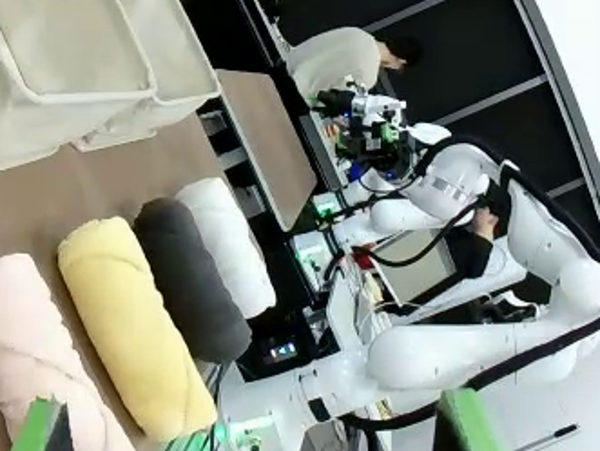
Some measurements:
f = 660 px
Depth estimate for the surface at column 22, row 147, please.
0.49 meters.
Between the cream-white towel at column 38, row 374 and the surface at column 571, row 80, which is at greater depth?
The surface at column 571, row 80.
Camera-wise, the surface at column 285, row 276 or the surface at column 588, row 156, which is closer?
The surface at column 285, row 276.
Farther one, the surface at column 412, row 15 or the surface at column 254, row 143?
The surface at column 412, row 15.
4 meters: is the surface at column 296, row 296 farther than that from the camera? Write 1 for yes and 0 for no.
0
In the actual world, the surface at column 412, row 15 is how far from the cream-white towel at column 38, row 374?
4.40 meters.
